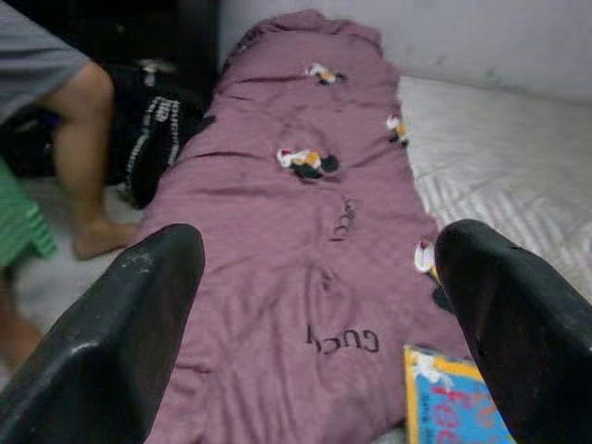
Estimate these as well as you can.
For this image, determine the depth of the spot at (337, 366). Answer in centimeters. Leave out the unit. 38.4
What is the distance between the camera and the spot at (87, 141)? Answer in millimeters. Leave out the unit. 868
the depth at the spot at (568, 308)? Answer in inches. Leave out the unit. 2.4
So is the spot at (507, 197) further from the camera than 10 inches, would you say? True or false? true
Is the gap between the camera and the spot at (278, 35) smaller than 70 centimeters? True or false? false
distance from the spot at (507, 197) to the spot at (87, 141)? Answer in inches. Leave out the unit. 37.7
